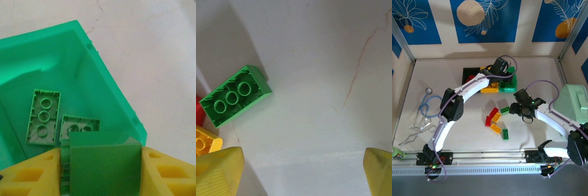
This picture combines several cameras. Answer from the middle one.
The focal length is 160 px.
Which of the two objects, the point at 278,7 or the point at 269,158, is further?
the point at 269,158

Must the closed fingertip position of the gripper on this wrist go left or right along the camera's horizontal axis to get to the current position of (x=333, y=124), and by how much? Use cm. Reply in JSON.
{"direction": "right", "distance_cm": 3.3}

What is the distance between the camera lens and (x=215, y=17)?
6.73 inches

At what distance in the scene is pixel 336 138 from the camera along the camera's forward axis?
157mm

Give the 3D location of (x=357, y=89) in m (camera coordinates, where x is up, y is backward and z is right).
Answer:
(0.007, -0.146, 0.059)

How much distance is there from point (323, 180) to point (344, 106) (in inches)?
3.20

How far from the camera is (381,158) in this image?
7.4cm

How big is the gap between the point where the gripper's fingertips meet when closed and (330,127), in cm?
7.0

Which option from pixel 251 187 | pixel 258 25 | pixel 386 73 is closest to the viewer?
pixel 386 73

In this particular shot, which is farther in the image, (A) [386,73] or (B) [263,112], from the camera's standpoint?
(B) [263,112]

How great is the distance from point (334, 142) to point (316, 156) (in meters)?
0.02

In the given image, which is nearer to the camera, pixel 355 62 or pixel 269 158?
pixel 355 62

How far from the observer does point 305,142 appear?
0.16 meters

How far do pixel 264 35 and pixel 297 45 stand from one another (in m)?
0.04

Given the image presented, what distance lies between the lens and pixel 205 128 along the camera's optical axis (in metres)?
0.19

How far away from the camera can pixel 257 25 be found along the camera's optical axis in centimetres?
16.1

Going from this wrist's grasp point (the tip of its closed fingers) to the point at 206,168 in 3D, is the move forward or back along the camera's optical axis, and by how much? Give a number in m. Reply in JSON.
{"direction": "back", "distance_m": 0.025}

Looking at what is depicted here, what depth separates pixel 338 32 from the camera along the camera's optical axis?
5.67 inches

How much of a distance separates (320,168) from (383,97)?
3.70 inches

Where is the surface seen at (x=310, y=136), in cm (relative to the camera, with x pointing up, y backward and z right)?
(-3.9, -16.3, 1.6)

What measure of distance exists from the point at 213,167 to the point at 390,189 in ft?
0.25

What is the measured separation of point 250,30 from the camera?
16.3 cm

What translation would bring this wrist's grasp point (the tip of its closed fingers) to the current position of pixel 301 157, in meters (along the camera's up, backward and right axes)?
(-0.029, -0.074, 0.002)

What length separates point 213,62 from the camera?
17.8 cm

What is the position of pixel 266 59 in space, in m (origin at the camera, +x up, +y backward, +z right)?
(0.039, -0.164, -0.028)

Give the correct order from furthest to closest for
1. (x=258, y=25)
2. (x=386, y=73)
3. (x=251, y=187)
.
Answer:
(x=251, y=187) > (x=258, y=25) > (x=386, y=73)

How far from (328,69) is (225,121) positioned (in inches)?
4.32
